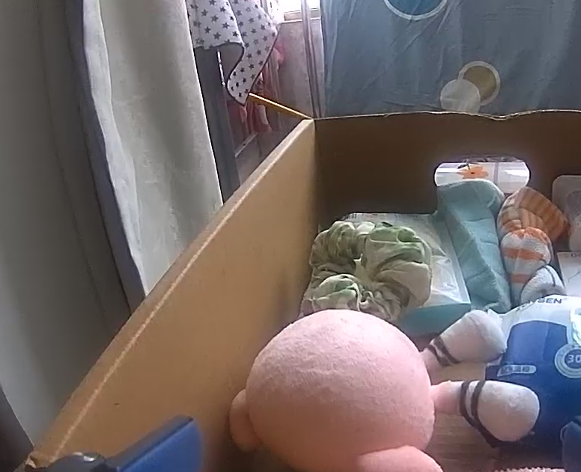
Operator: Camera distance of the surface at (386,304)? No need to be exact.
Robot: 0.29 meters
Operator: How far off is the surface at (67,289) from the surface at (179,180)? No need to be exact.
Robot: 0.28 meters
Operator: Give me the direct distance from the surface at (221,96) to the surface at (199,154). No need to be exact.
Robot: 0.37 meters
Operator: Between the surface at (199,154) and the surface at (67,289), which is further from where the shot was taken?
Robot: The surface at (199,154)
Operator: How far does the surface at (179,180) lie from the point of view of this shot? No need to be exact.
Robot: 0.94 meters
Operator: From the viewpoint of this shot, is the surface at (416,446) under 0.4 meters away?
Robot: Yes
Operator: How far back from the lens is the surface at (105,292)? No need to be exact.
Robot: 0.83 meters
Operator: Does the surface at (221,96) fall at a range of less than 0.77 meters from the camera?
Robot: No
